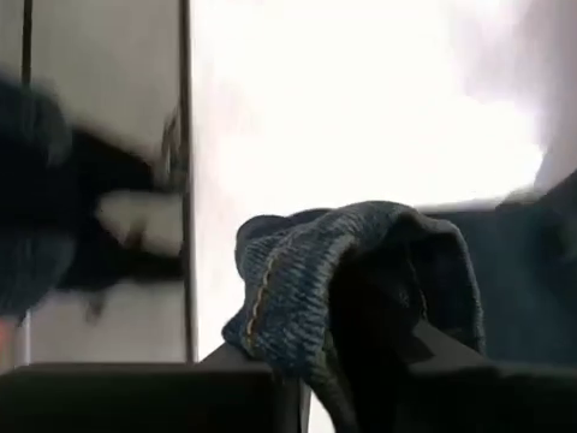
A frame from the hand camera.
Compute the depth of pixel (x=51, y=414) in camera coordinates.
I'd say 1.3 in.
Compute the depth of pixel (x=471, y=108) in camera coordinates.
I'd say 16.5 in.
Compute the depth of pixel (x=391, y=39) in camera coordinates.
I'd say 18.1 in.
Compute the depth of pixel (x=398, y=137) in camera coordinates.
I'd say 17.5 in.
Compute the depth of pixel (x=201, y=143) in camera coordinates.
I'd say 21.3 in.
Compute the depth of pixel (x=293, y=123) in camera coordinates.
I'd say 19.5 in.
